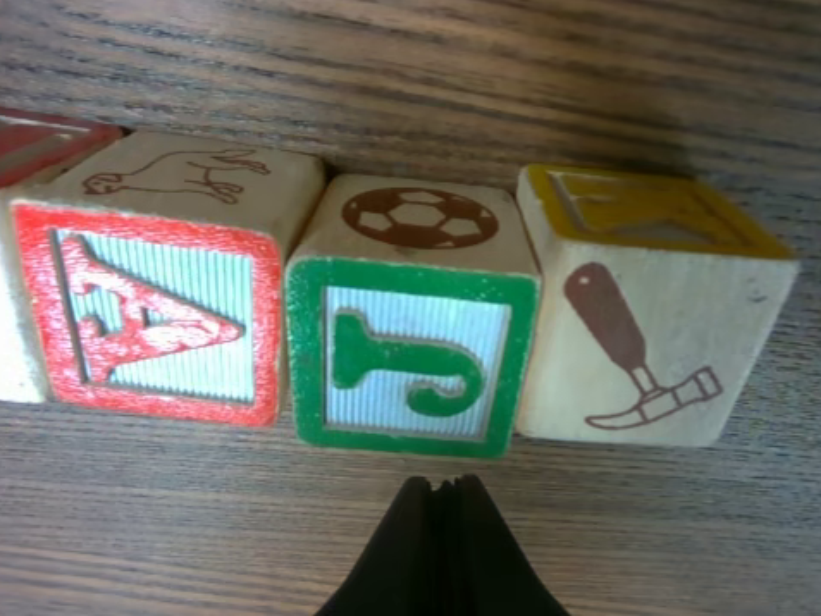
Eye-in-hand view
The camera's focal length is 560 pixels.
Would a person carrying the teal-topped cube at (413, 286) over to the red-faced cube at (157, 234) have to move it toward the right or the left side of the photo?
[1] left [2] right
[1] left
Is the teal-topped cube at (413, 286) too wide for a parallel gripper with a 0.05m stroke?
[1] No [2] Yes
[1] No
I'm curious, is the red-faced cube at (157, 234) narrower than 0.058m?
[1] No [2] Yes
[2] Yes
